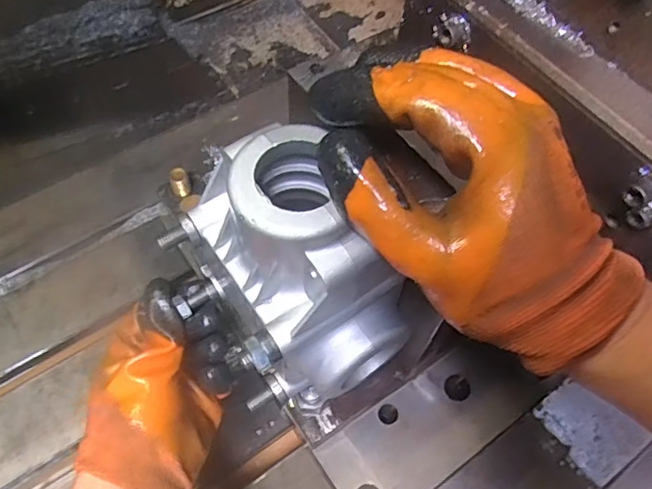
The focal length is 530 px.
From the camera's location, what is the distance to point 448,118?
195 millimetres

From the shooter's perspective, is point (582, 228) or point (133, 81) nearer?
point (582, 228)

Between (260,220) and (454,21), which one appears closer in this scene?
(260,220)

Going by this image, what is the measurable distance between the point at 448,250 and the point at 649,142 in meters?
0.22

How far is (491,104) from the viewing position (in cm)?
20.0

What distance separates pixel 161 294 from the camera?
0.34 meters

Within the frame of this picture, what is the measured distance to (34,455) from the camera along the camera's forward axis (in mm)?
479

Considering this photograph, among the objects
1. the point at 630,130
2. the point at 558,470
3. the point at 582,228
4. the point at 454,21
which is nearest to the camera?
the point at 582,228

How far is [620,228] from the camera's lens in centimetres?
38.0

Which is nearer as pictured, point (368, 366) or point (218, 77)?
point (368, 366)

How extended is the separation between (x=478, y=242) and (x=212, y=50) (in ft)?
4.88

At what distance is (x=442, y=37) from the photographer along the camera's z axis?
1.370ft

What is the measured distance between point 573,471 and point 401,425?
0.22 m

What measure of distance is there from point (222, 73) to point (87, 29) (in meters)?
0.36

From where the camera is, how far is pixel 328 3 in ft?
5.26

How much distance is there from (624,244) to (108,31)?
127.2cm

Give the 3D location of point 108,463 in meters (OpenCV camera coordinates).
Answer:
(-0.125, 0.126, 0.307)

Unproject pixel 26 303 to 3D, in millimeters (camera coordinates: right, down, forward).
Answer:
(-312, 61, 556)

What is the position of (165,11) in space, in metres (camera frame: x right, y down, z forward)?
(-0.437, -0.633, 1.454)

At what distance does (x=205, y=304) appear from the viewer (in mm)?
350

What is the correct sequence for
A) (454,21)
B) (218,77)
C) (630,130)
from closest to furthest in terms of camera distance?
(630,130) < (454,21) < (218,77)

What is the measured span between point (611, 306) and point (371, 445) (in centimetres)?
22.6

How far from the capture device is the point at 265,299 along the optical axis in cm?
26.3
